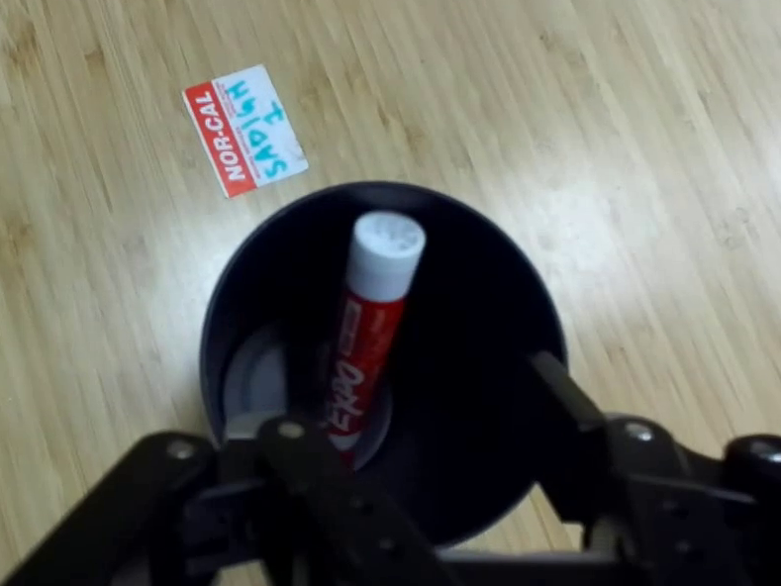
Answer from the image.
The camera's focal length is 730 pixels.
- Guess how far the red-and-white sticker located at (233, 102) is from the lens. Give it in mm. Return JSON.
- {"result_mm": 303}
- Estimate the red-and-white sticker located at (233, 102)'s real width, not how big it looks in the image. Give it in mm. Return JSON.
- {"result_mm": 37}
